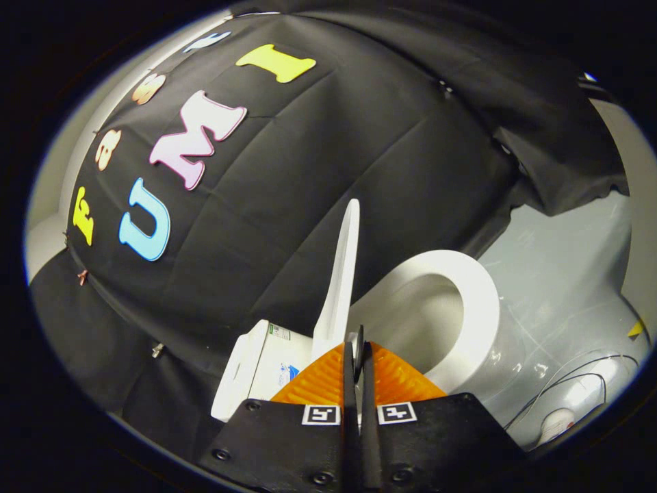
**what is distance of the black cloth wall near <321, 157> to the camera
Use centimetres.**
65.7 cm.

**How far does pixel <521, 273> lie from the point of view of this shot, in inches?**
20.1 in.

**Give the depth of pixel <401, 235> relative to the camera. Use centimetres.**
74.6 cm.

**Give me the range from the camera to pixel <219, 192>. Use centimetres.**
68.2 cm.

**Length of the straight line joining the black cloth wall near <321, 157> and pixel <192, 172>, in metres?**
0.462 m.

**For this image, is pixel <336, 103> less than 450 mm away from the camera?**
No.

